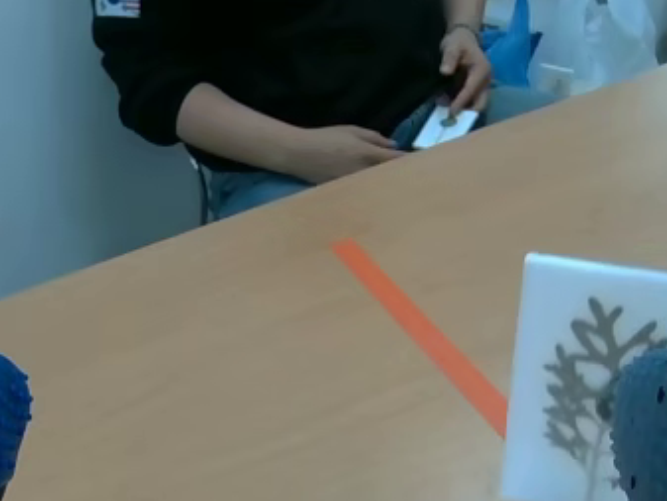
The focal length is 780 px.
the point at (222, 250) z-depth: 64.1 centimeters.
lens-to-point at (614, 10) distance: 193.6 centimeters.
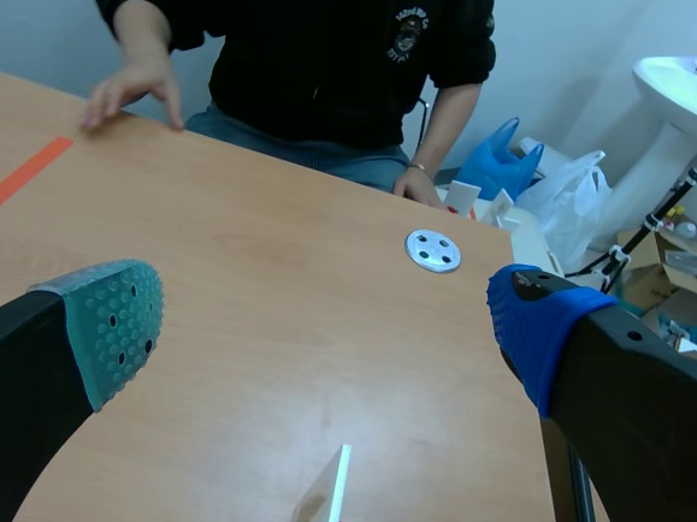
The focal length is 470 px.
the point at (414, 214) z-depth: 64.1 centimeters.
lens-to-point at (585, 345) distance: 8.7 centimeters.
